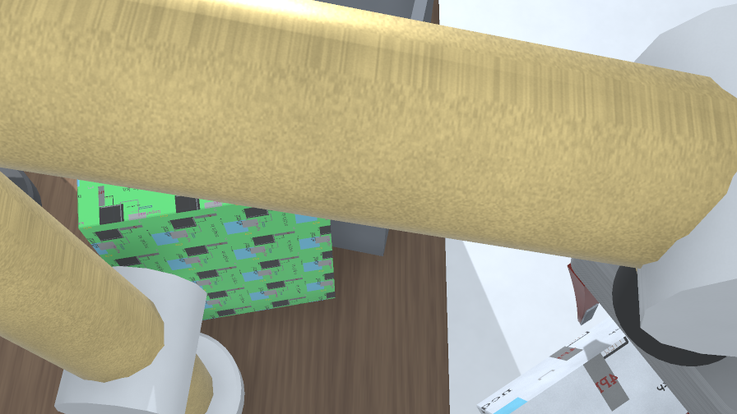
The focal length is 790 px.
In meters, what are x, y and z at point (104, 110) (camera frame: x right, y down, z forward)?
(-0.083, -0.030, 0.247)

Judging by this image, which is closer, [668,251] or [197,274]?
[668,251]

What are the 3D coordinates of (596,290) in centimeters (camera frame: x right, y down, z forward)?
(13.8, 5.1, 47.8)

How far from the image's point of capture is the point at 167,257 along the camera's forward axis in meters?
0.700

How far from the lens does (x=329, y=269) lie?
798 millimetres

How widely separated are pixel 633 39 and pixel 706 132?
190.4 centimetres

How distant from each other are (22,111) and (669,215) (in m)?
0.216

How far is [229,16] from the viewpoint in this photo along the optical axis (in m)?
0.254

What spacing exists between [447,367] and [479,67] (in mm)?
631

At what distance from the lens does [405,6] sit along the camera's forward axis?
3.112 feet

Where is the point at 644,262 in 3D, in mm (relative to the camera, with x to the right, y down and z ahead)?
(103, 21, 294)

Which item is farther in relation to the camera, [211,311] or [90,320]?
[211,311]

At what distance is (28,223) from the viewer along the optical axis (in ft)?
1.439

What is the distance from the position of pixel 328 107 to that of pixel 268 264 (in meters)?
0.518

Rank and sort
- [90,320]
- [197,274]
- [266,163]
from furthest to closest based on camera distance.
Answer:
[197,274] > [90,320] > [266,163]

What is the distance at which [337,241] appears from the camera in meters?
0.894

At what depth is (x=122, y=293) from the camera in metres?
0.551

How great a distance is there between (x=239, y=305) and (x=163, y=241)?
19.9cm

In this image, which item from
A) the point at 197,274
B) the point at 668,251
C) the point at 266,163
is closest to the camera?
the point at 266,163

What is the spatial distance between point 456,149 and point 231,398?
1.985 ft

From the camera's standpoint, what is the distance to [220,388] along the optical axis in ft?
2.637

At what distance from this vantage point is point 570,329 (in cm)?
170.6

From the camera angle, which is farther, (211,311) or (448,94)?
(211,311)
